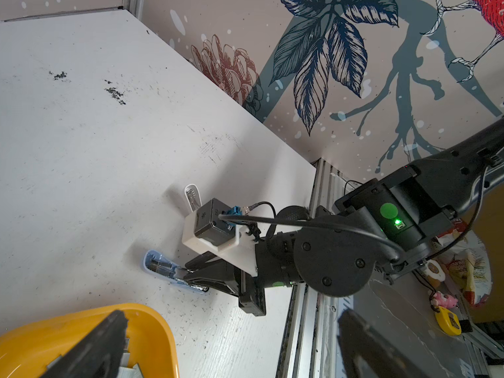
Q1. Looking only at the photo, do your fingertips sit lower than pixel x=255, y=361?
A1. no

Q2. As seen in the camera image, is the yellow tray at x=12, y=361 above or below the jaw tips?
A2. below

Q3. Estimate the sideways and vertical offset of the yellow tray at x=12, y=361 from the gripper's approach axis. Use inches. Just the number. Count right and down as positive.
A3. [-7.6, 5.0]

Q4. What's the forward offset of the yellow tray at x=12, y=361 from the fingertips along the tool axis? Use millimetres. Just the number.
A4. 55

